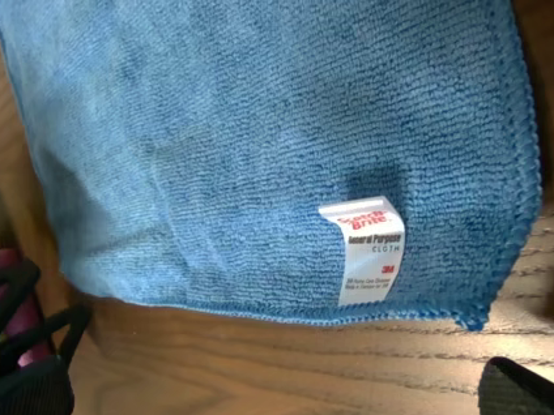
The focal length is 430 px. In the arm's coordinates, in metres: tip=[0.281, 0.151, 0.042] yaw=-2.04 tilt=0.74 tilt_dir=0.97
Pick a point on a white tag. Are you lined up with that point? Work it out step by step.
White tag: at (367, 219)
Spot straight below the gripper: (356, 324)
Error right in the picture ≈ -0.004 m
Error up in the picture ≈ 0.028 m
Picture right, in the arm's axes = (cos(yaw), sin(yaw)) = (cos(-2.04), sin(-2.04)) = (-0.452, -0.892)
Picture up, in the arm's axes = (-sin(yaw), cos(yaw)) = (0.892, -0.452)
Move = error right * picture right + error up * picture up = -0.004 * (-0.452, -0.892) + 0.028 * (0.892, -0.452) = (0.027, -0.009) m
Goal = tip + move = (0.281, 0.151) + (0.027, -0.009) = (0.308, 0.142) m
Distance to move = sqrt(0.027^2 + (-0.009)^2) = 0.028 m
Lined up (within 0.02 m)? 0.028 >= 0.02, so no
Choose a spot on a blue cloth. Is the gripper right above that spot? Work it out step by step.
Blue cloth: at (225, 112)
Spot straight below the gripper: (356, 324)
Error right in the picture ≈ -0.071 m
Error up in the picture ≈ 0.054 m
Picture right, in the arm's axes = (cos(yaw), sin(yaw)) = (cos(-2.04), sin(-2.04)) = (-0.452, -0.892)
Picture up, in the arm's axes = (-sin(yaw), cos(yaw)) = (0.892, -0.452)
Move = error right * picture right + error up * picture up = -0.071 * (-0.452, -0.892) + 0.054 * (0.892, -0.452) = (0.080, 0.039) m
Goal = tip + move = (0.281, 0.151) + (0.080, 0.039) = (0.361, 0.190) m
Distance to move = sqrt(0.080^2 + 0.039^2) = 0.089 m
Lined up (within 0.02 m)? 0.089 >= 0.02, so no
